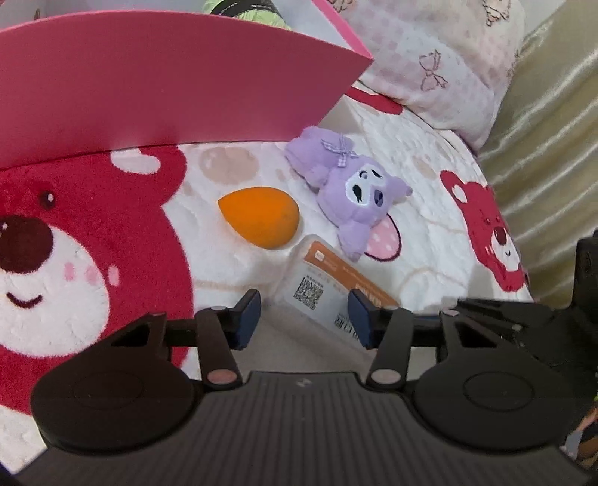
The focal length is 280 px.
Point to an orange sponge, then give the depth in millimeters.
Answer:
[261,221], 171 millimeters

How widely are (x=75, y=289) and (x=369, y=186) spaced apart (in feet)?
0.720

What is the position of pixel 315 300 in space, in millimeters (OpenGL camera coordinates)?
(8, -40, -155)

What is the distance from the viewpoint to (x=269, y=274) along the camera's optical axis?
7.19 inches

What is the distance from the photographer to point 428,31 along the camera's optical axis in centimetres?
32.1

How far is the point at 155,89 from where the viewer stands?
0.132 m

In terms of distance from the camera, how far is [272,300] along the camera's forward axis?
5.96 inches

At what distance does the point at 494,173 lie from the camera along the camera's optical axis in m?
0.726

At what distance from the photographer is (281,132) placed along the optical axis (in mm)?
231

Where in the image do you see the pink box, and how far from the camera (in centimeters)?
(168, 82), 13.1 centimeters

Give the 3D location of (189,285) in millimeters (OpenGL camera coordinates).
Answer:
(-66, -32, -153)

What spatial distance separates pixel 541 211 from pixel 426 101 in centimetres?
49.6

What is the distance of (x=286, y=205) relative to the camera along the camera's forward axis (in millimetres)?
177

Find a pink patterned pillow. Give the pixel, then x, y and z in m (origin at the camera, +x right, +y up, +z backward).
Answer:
[429,67], at (0.201, 0.258, -0.352)

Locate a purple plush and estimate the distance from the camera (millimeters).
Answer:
(351, 194), 212 millimeters

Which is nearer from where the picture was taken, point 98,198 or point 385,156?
point 98,198

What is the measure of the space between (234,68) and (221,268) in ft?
0.405

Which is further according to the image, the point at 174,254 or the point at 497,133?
the point at 497,133

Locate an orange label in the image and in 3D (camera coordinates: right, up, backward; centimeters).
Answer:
(318, 288), at (0.9, -3.3, -16.0)

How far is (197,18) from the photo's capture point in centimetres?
9.9

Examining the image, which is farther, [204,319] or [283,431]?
[204,319]

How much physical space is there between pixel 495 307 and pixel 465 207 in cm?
23.0
